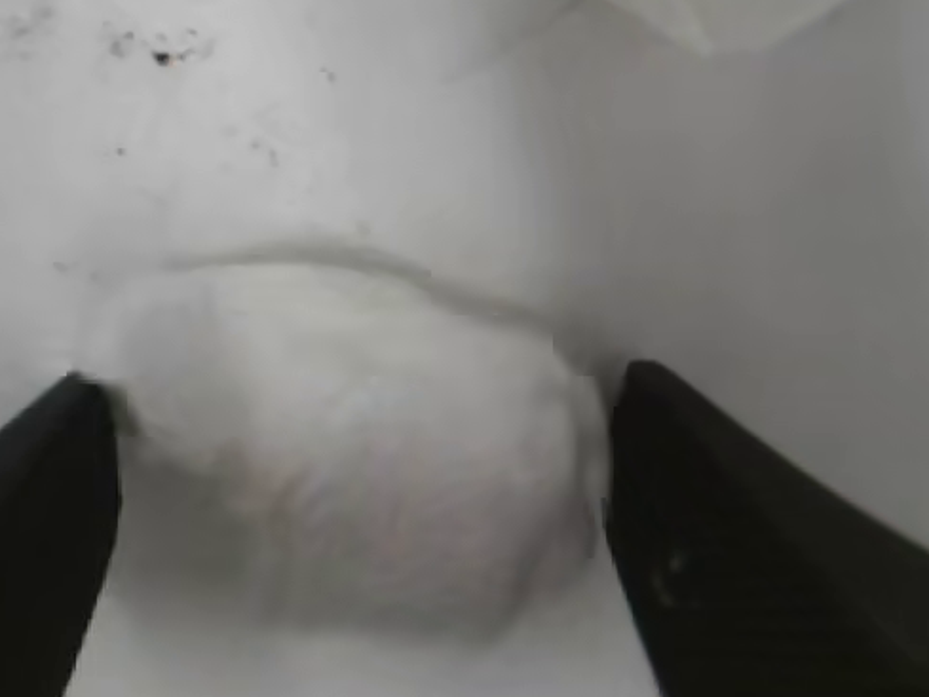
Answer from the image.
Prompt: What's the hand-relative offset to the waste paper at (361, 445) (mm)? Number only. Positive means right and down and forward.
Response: -1, -6, -9

